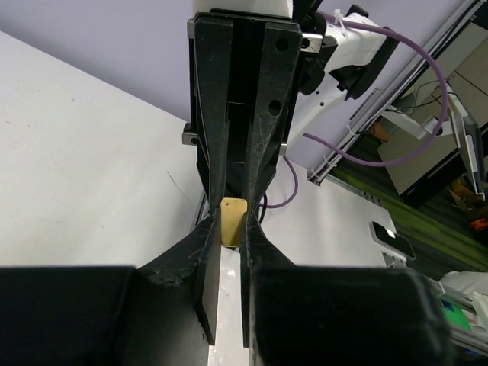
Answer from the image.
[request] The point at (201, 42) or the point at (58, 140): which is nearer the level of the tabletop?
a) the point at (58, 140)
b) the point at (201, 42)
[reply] a)
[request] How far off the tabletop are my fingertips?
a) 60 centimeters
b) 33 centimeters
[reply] b)
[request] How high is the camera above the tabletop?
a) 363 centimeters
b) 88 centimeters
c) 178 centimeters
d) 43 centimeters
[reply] d)
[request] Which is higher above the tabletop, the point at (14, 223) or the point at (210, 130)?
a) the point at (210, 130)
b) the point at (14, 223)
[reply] a)
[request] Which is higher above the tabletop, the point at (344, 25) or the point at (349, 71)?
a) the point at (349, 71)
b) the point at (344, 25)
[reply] b)
